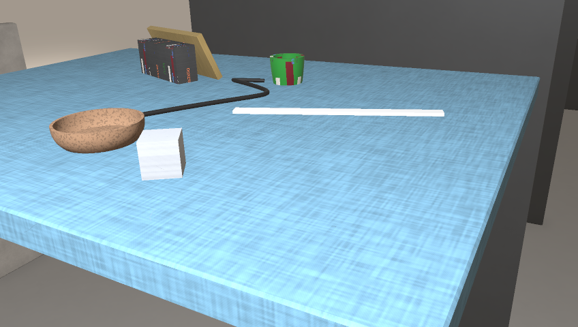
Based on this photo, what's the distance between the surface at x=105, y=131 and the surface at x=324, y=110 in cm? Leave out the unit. 23.8
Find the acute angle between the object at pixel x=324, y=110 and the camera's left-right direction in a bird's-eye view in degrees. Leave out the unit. 8
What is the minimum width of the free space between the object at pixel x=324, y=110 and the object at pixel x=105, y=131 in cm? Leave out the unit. 10.6
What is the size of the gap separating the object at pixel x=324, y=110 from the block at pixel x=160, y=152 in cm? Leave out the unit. 15.4
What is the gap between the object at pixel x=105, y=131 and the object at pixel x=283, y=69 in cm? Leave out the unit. 23.7
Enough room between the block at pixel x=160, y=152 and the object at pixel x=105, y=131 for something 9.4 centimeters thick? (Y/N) N
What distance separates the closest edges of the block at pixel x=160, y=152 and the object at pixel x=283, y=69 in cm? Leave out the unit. 29.7
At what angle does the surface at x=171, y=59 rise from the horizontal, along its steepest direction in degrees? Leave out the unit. 90
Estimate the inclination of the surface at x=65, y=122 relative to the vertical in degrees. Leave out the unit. 6
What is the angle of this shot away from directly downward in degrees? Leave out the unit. 68
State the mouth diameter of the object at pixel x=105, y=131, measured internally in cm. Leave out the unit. 8.2
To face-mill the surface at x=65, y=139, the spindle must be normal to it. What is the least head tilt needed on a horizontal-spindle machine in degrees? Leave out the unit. 6
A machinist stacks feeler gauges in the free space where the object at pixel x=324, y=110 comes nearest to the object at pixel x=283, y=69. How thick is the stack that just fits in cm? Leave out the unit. 12.8
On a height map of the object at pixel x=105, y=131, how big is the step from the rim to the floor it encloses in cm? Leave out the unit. 1.7
